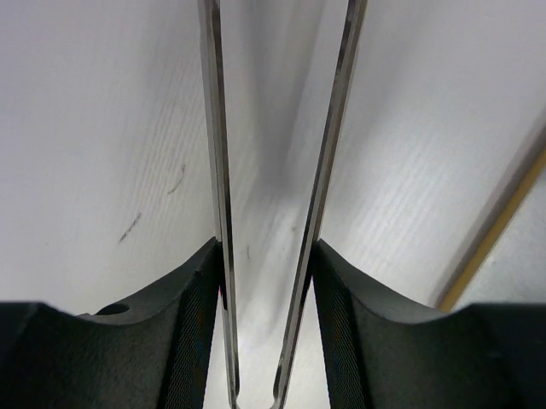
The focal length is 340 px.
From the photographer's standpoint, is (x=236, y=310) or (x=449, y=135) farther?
(x=236, y=310)

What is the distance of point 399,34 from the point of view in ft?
0.442

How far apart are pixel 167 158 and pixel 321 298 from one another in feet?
0.323

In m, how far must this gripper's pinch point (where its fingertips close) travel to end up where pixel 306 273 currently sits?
0.039

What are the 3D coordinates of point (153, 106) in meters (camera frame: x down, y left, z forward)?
(-0.045, 0.054, 0.151)

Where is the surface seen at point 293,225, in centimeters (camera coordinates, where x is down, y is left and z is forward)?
(1.0, -1.0, 17.3)

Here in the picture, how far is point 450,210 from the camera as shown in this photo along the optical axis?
0.166 m

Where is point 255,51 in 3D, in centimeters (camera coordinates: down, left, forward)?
(-6.5, 0.8, 13.9)

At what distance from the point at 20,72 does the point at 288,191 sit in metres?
0.133

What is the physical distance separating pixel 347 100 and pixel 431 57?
3.7 centimetres

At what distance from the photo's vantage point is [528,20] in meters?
0.131

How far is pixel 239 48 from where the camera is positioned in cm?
13.9

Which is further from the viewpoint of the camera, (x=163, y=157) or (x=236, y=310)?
(x=236, y=310)

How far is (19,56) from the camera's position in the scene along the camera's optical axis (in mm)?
145

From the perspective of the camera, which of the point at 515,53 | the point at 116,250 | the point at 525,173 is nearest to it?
the point at 515,53

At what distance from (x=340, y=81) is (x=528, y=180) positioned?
0.100 m

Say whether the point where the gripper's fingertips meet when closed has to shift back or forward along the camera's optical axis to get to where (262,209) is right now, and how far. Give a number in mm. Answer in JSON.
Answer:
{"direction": "forward", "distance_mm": 21}

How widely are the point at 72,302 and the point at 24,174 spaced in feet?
0.272

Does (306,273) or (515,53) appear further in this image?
(306,273)

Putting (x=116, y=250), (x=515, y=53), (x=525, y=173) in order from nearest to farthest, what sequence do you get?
(x=515, y=53)
(x=525, y=173)
(x=116, y=250)

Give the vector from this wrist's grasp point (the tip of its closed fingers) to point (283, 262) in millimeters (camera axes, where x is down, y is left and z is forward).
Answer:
(12, -9, 34)

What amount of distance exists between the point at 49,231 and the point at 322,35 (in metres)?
0.172

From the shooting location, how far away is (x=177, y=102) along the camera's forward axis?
15.0 cm

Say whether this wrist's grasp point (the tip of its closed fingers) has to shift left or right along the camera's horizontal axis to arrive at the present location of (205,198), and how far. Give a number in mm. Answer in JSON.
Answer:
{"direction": "left", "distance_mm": 31}

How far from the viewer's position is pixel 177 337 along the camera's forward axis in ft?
0.235

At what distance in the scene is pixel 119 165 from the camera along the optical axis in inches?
6.45

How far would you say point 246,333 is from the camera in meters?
0.208
